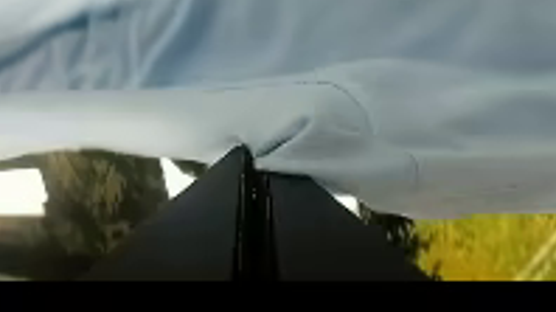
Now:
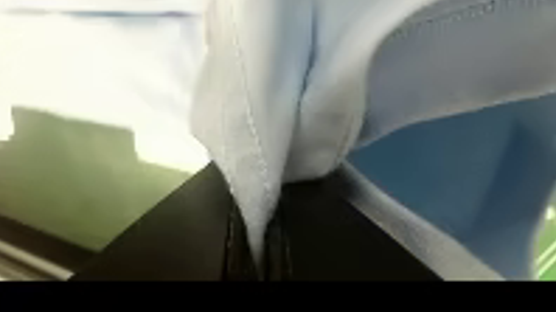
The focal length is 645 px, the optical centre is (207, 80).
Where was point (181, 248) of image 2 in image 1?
on the gripper
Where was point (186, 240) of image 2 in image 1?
on the gripper
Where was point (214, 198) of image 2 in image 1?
on the gripper
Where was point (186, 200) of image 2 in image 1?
on the gripper
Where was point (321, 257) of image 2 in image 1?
on the gripper
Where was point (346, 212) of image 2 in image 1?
on the gripper
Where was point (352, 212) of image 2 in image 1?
on the gripper
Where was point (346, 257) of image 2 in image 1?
on the gripper
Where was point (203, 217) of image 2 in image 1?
on the gripper
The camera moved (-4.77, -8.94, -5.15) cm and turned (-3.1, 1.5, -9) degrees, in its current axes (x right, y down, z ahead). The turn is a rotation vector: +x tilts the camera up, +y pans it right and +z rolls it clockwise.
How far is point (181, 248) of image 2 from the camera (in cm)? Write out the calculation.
Match in image 1: it moves with the camera, so can't triangulate
Depth by eye ≈ 11.2 cm
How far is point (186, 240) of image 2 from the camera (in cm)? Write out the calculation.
Match in image 1: it moves with the camera, so can't triangulate
Depth by eye ≈ 11.5 cm
